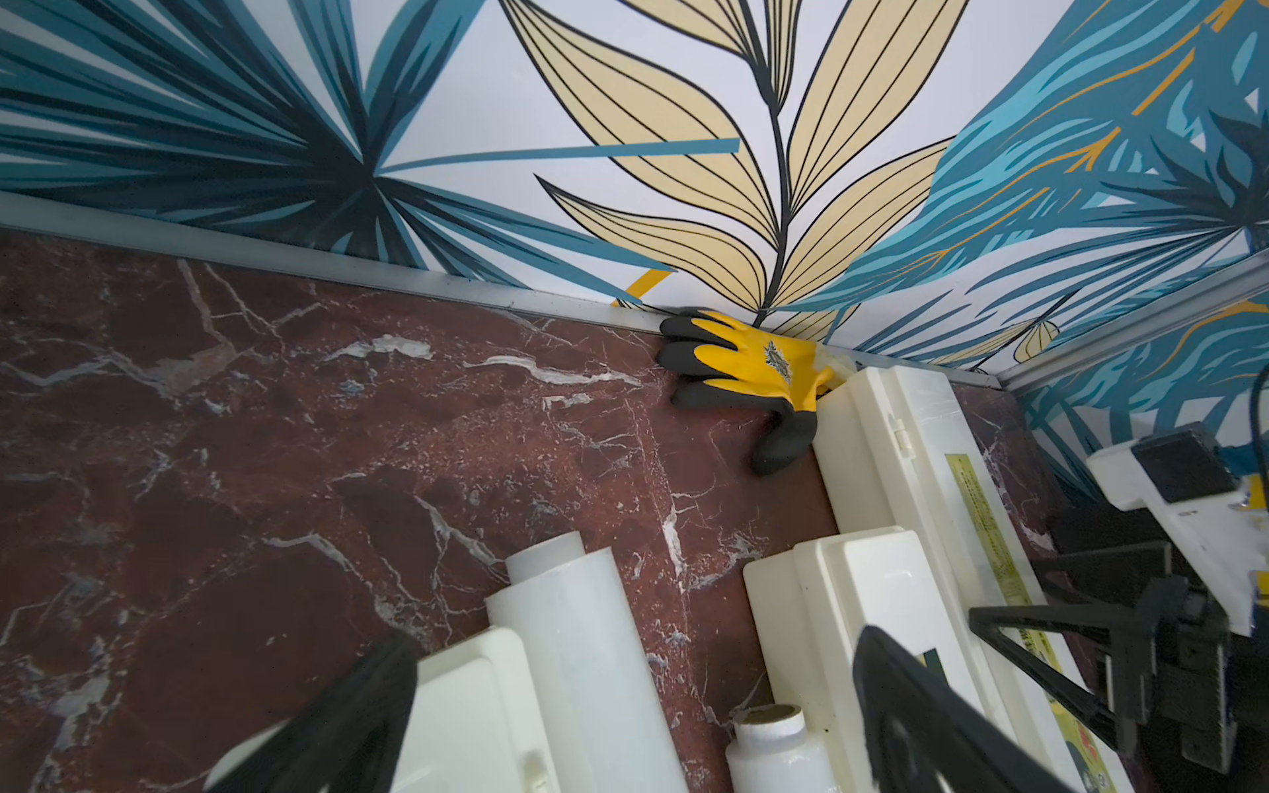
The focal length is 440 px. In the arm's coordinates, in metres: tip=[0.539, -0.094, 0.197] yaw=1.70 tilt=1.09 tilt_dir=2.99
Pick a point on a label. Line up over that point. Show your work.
Label: pixel (985, 519)
Where the gripper would land: (516, 664)
Error right in the image ≈ 0.331 m
Error up in the image ≈ 0.091 m
Image right, in the arm's axes = (cos(yaw), sin(yaw)) = (cos(1.70), sin(1.70)) = (-0.129, 0.992)
Image up, in the arm's axes = (-sin(yaw), cos(yaw)) = (-0.992, -0.129)
Move = error right × image right + error up × image up = 0.331 × (-0.129, 0.992) + 0.091 × (-0.992, -0.129) = (-0.133, 0.317) m
Target = tip + move = (0.539, -0.094) + (-0.133, 0.317) = (0.406, 0.223) m
Length of the move = √((-0.133)² + 0.317²) = 0.344 m
Lined up to begin with (within 0.02 m)? 0.344 ≥ 0.02, so no
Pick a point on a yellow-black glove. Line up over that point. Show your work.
Yellow-black glove: pixel (747, 367)
Where the gripper would land: (516, 664)
Error right in the image ≈ 0.185 m
Error up in the image ≈ 0.213 m
Image right, in the arm's axes = (cos(yaw), sin(yaw)) = (cos(1.70), sin(1.70)) = (-0.129, 0.992)
Image up, in the arm's axes = (-sin(yaw), cos(yaw)) = (-0.992, -0.129)
Move = error right × image right + error up × image up = 0.185 × (-0.129, 0.992) + 0.213 × (-0.992, -0.129) = (-0.235, 0.156) m
Target = tip + move = (0.539, -0.094) + (-0.235, 0.156) = (0.304, 0.062) m
Length of the move = √((-0.235)² + 0.156²) = 0.282 m
Lined up to begin with (within 0.02 m)? 0.282 ≥ 0.02, so no
